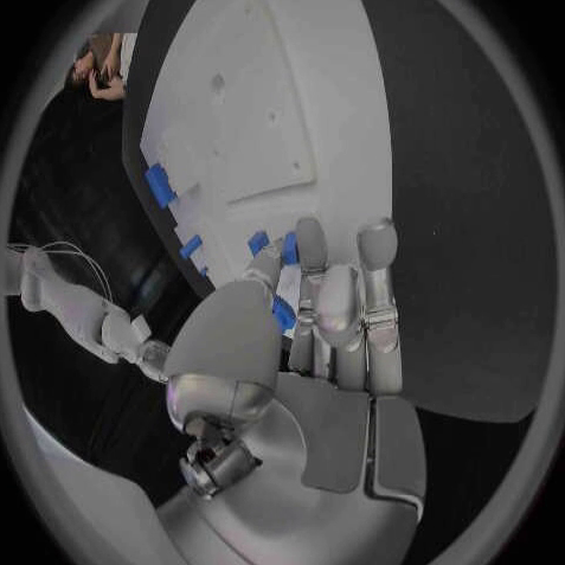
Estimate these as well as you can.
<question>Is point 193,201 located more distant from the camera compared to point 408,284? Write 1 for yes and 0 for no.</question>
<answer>1</answer>
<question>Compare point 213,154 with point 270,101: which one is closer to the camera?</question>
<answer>point 270,101</answer>
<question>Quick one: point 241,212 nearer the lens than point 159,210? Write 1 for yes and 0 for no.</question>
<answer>1</answer>
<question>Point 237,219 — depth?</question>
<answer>7.0 in</answer>
